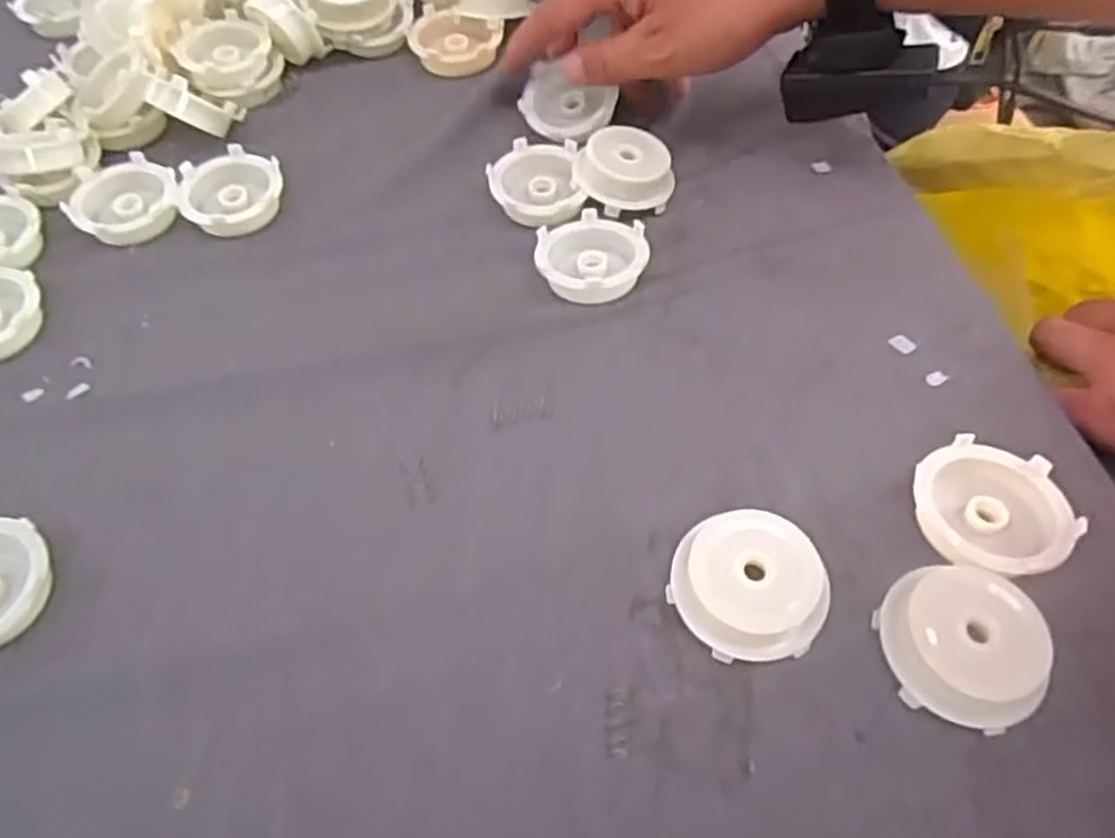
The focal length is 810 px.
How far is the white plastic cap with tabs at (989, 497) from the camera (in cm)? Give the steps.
Endpoints: (915, 518), (1087, 519)
Physical size ≈ 6.7 cm
Size in the image = √((1087 − 915)² + (519 − 518)²) = 172 px
Depth = focal length × physical size / size in the image = 810 × 6.7 / 172 = 31.6 cm
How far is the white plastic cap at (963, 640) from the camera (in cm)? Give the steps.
Endpoints: (881, 649), (1053, 649)
Physical size ≈ 6.1 cm
Size in the image = 1053 − 881 = 172 px
Depth = focal length × physical size / size in the image = 810 × 6.1 / 172 = 28.7 cm
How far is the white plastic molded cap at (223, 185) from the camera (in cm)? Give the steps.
Endpoints: (178, 190), (282, 190)
Physical size ≈ 5.6 cm
Size in the image = 282 − 178 = 104 px
Depth = focal length × physical size / size in the image = 810 × 5.6 / 104 = 43.6 cm
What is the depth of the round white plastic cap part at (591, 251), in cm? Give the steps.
Endpoints: (533, 257), (650, 257)
Physical size ≈ 5.7 cm
Size in the image = 650 − 533 = 117 px
Depth = focal length × physical size / size in the image = 810 × 5.7 / 117 = 39.5 cm
